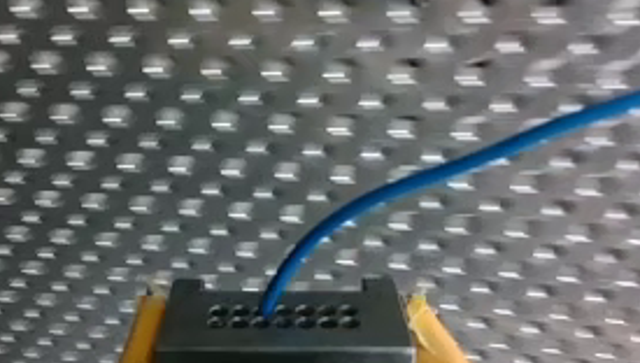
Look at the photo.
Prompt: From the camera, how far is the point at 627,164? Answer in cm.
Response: 23.2 centimetres

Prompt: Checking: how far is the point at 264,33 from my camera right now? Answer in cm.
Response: 22.0 centimetres

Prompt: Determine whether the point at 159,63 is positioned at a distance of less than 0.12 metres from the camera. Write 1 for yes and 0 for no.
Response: 0

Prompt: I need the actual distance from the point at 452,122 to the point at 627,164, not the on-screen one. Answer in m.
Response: 0.057 metres

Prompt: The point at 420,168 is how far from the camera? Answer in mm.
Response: 243 millimetres

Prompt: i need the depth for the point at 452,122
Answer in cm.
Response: 23.0 centimetres

